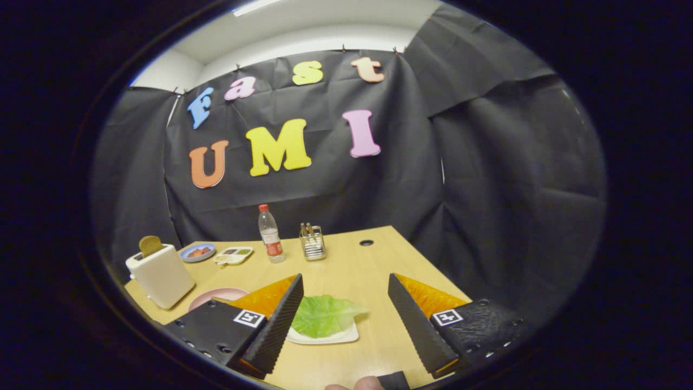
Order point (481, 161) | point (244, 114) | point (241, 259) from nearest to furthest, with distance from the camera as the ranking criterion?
1. point (241, 259)
2. point (481, 161)
3. point (244, 114)

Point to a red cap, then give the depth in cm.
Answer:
(263, 208), 51.6 cm

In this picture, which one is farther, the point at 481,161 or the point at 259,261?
the point at 481,161

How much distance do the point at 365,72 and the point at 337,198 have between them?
0.933 meters

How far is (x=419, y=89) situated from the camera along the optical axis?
820 mm

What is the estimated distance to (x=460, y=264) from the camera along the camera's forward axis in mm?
758

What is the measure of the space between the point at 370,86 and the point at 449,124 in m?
0.534

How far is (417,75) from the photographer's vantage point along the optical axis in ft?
2.531

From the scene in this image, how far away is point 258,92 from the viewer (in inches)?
30.32

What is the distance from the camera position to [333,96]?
850 mm

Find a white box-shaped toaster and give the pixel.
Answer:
(161, 275)

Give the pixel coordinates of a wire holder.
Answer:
(312, 242)

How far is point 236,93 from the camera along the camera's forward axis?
73.5 centimetres

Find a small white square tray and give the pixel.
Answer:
[346, 334]

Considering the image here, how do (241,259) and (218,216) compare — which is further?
(218,216)

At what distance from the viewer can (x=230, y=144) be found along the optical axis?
796 mm

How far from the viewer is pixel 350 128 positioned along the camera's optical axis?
2.883ft

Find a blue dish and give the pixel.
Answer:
(196, 252)

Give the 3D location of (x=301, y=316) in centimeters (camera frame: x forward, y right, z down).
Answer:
(24.1, -9.3, 25.6)

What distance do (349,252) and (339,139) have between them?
2.146ft

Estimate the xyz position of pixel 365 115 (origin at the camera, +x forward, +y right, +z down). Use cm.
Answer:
(86.9, 7.8, -52.7)

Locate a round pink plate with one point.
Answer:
(218, 292)

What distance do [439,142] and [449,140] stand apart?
0.086 meters
